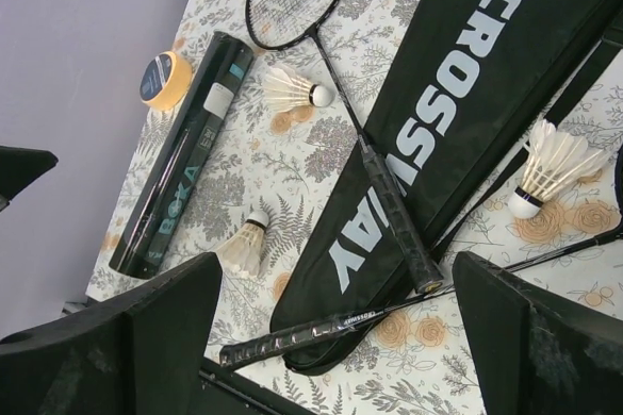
Query: How far should you strafe to line up with the white shuttlecock at column 560, row 156? Round it.
Result: right: 0.18 metres
Query: Robot, how far are your fingertips from the bag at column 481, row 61? Round it.
Result: 0.37 metres
Query: Still short of the white shuttlecock at column 560, row 156 after the jaws advance 0.2 metres straight ahead? Return a boolean.
Result: false
